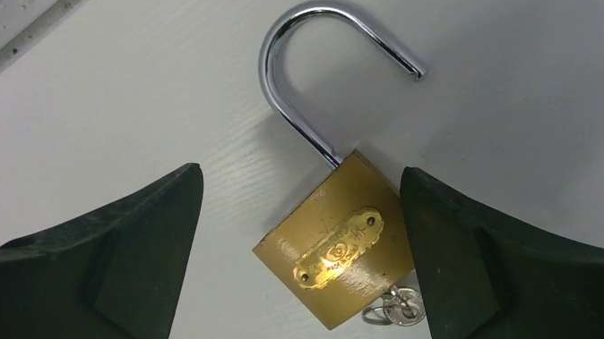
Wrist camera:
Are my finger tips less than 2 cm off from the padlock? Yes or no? no
